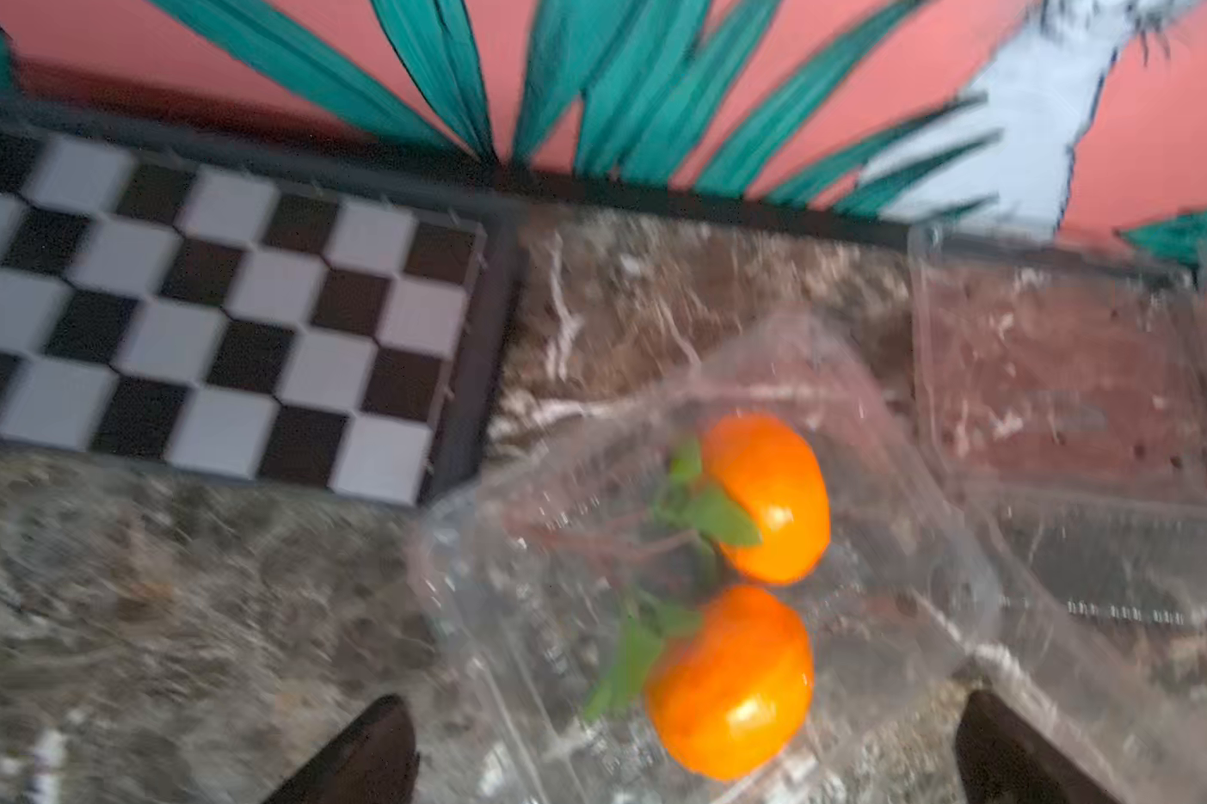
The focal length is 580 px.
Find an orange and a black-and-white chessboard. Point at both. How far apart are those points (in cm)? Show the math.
Orange: at (732, 681), depth ≈ 18.2 cm
Black-and-white chessboard: at (147, 301), depth ≈ 21.4 cm
Gap in the image plane ≈ 24.3 cm
Depth gap = 21.4 - 18.2 = 3.2 cm
Distance = sqrt(gap in the image plane^2 + depth gap^2) = sqrt(24.3^2 + 3.2^2) = 24.5 cm
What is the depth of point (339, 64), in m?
0.28
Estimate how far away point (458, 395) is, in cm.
22.2
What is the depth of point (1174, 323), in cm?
33.1
